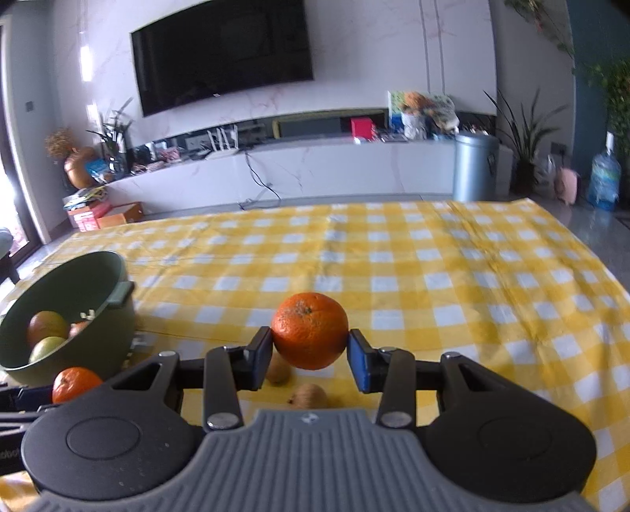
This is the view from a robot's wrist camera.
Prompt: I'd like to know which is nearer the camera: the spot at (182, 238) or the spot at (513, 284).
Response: spot at (513, 284)

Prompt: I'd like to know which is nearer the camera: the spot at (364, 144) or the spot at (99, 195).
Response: spot at (364, 144)

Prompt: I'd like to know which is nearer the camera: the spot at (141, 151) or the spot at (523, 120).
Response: spot at (523, 120)

